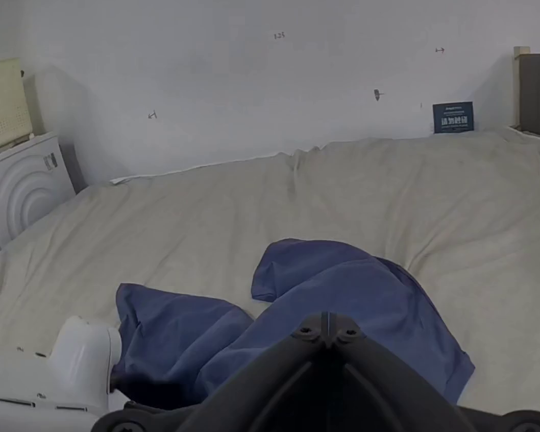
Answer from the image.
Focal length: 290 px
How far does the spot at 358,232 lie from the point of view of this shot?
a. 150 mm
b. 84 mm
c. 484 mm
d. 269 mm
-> c
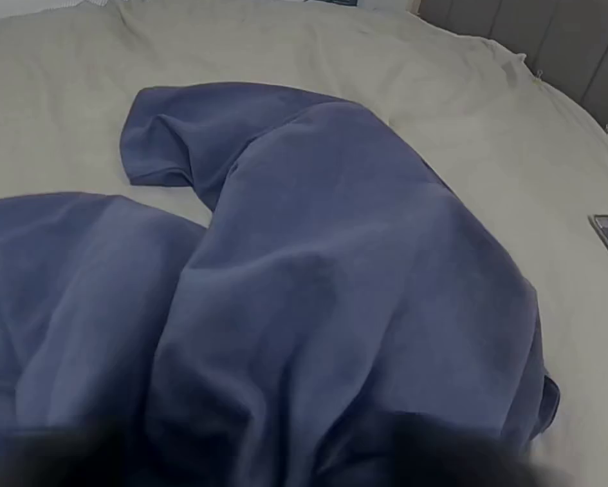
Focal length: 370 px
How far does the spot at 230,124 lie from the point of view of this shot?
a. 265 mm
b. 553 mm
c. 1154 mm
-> a
